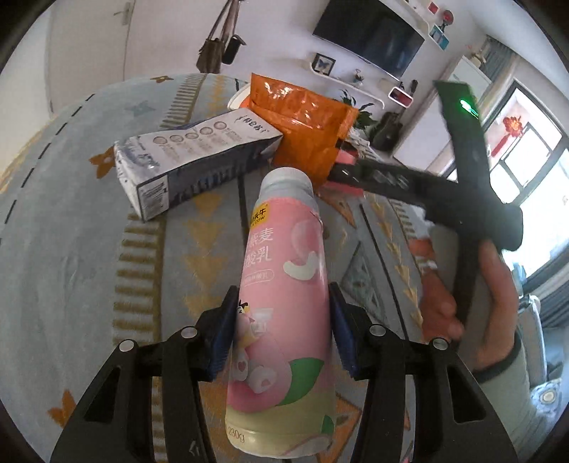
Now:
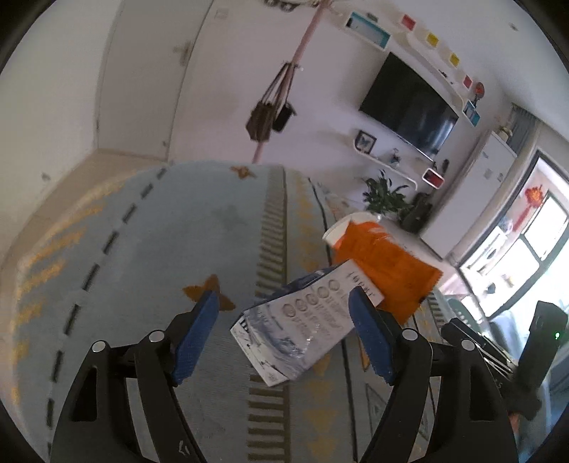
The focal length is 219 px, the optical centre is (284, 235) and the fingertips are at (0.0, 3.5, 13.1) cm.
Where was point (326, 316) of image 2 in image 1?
[202, 145]
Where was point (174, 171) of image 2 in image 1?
[101, 92]
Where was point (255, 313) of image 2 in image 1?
[125, 142]
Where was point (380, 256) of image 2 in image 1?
[283, 102]
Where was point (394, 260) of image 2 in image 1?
[298, 102]
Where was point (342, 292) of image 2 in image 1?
[228, 130]
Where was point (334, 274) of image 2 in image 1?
[222, 118]
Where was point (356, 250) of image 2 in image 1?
[258, 101]
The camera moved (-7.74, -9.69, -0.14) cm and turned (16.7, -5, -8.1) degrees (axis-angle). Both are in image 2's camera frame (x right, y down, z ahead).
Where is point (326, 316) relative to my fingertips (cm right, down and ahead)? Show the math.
Match in image 1: (202, 145)
Lens distortion: too large to triangulate
Estimated depth: about 16.1 cm
Right of the camera: about 3.3 cm
Down from the camera: about 6.3 cm
Offset = (right, down, depth) - fingertips = (3.3, 6.3, 16.1) - (0.0, 3.5, 13.1) = (3.3, 2.8, 3.0) cm
Would closing now pinch that exact spot? no
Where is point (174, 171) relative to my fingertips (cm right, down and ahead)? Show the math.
Match in image 1: (101, 92)
Lens distortion: too large to triangulate
Estimated depth: about 26.6 cm
Right of the camera: about -15.3 cm
Down from the camera: about -8.9 cm
Offset = (right, down, depth) - fingertips = (-15.3, -8.9, 26.6) - (0.0, 3.5, 13.1) = (-15.3, -12.4, 13.5) cm
Would closing now pinch that exact spot? no
